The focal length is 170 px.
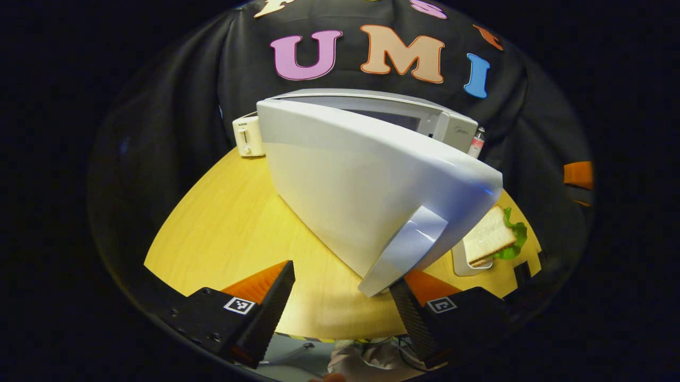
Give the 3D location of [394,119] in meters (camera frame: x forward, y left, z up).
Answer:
(0.244, -0.089, 0.140)

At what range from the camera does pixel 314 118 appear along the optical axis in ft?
0.420

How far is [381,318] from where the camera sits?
0.600ft

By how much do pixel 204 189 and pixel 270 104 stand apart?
384 mm

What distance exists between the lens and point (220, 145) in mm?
674

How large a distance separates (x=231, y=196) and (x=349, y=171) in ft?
1.247

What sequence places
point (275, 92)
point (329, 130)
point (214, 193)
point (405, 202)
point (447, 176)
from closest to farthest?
point (447, 176)
point (405, 202)
point (329, 130)
point (214, 193)
point (275, 92)

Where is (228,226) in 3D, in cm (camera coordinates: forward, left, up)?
(29.7, 23.7, -7.7)

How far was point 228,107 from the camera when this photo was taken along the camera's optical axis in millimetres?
573

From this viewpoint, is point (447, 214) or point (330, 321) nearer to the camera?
point (447, 214)

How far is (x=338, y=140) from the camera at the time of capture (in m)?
0.120

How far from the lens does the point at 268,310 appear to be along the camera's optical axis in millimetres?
72

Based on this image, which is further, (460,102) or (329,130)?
(460,102)

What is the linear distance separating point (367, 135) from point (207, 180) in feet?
1.794

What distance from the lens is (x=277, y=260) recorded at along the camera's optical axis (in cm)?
25.7

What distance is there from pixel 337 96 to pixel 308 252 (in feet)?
0.962

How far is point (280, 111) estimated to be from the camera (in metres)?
0.167

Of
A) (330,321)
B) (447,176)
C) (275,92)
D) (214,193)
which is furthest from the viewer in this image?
(275,92)

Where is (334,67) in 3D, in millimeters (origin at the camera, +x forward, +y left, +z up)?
(478, 25, 559)

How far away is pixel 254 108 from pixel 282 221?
0.640 metres

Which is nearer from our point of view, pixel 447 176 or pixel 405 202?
pixel 447 176

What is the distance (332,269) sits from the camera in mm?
252

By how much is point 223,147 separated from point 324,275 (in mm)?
855
